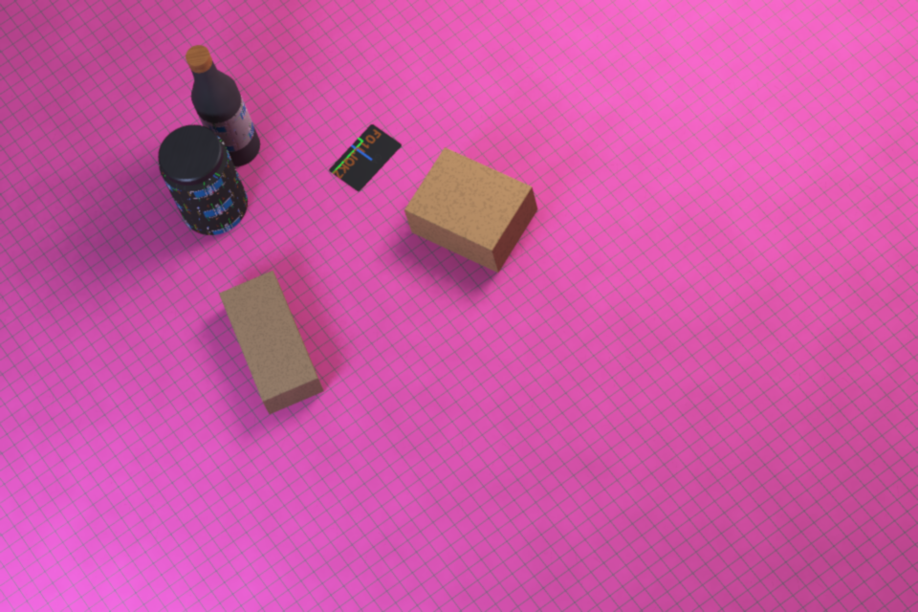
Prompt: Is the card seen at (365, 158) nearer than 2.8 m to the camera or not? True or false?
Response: false

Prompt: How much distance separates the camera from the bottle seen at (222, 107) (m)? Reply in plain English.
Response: Roughly 3.49 m from the viewpoint.

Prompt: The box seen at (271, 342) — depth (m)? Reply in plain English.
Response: Its depth is about 3.45 m.

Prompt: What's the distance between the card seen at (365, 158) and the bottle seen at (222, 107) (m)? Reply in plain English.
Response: Close to 0.21 m.

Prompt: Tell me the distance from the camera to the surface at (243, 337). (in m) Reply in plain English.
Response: 3.46 m or so.

